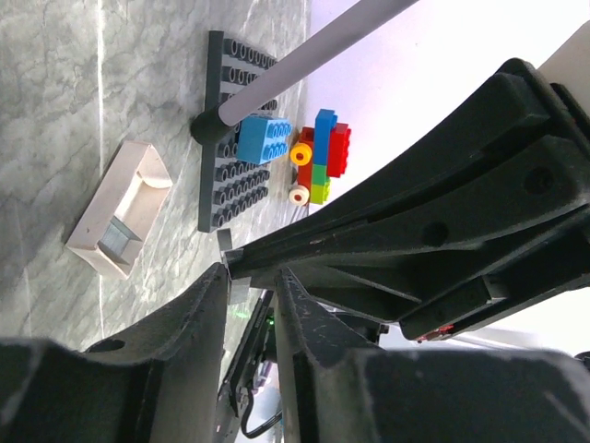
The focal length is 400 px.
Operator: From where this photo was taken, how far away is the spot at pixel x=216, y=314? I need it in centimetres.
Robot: 11.3
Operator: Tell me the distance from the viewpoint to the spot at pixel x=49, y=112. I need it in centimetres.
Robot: 13.0
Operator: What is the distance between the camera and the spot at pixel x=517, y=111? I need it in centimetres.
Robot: 12.4
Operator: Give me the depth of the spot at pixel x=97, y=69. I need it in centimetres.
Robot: 14.9
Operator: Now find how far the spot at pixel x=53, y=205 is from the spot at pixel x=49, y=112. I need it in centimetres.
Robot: 3.3
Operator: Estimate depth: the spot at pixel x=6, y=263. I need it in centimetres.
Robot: 12.3
